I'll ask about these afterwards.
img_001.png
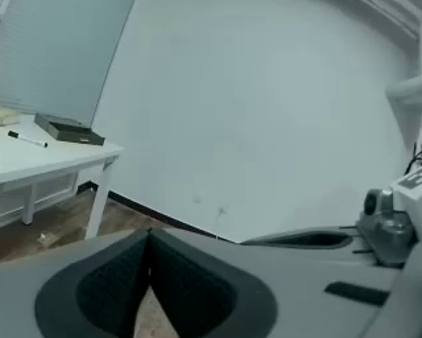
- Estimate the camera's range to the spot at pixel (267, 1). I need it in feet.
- 5 ft
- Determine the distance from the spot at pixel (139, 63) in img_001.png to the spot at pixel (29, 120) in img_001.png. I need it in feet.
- 4 ft
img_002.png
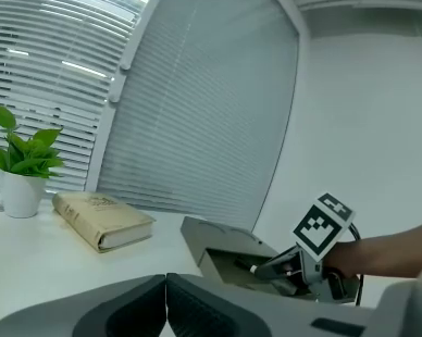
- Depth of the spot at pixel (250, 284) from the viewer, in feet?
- 1 ft
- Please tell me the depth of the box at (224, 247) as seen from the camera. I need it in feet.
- 1 ft
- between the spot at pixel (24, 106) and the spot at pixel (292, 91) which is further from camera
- The spot at pixel (292, 91)
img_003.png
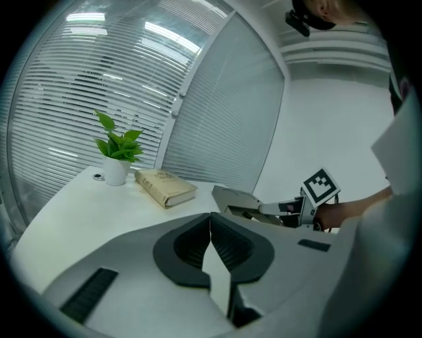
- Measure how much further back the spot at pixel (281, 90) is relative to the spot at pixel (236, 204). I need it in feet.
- 2 ft
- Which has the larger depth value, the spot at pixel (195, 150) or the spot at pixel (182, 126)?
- The spot at pixel (195, 150)
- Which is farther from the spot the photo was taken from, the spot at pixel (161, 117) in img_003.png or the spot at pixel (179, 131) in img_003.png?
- The spot at pixel (179, 131) in img_003.png
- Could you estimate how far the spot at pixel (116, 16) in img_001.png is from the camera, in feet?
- 4 ft
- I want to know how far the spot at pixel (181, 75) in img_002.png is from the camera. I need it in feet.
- 2 ft
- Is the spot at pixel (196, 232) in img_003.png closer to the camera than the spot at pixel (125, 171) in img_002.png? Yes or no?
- Yes
